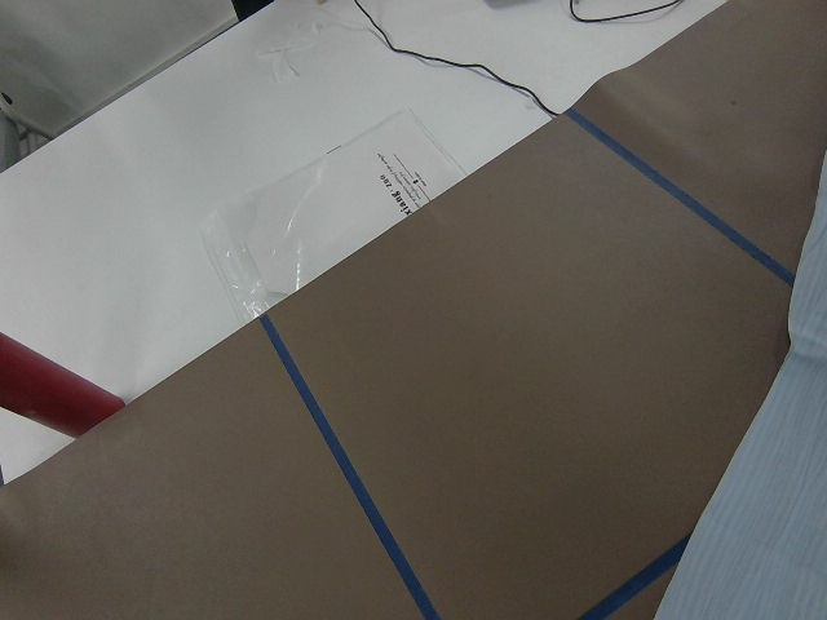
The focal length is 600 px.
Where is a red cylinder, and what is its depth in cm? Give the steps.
Position in the image: (39, 388)
Edge pixels: (35, 419), (63, 368)
Size in the image = √((63 - 35)² + (419 - 368)²) = 58 px
True size ≈ 5.9 cm
Depth = focal length × true size / size in the image = 600 × 5.9 / 58 = 61.0 cm
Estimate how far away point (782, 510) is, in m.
0.427
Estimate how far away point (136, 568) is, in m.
0.529
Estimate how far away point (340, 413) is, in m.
0.553
